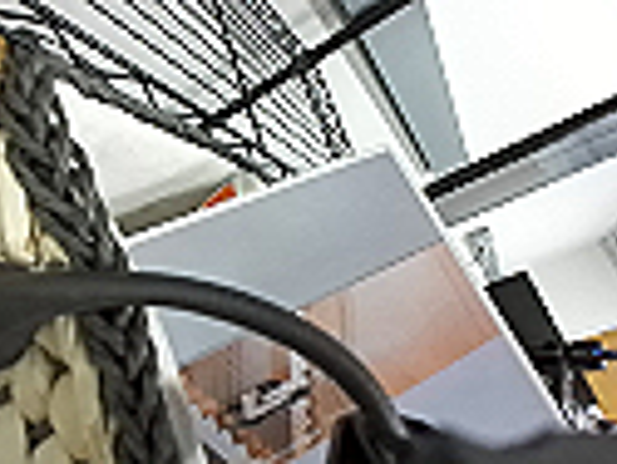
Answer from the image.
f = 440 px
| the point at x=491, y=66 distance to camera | 1049 millimeters |
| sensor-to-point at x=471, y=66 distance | 1020 millimeters |
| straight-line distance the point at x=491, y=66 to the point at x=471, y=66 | 63 millimeters |
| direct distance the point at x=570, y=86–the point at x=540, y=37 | 311 millimeters |
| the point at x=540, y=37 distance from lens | 1008 millimeters |
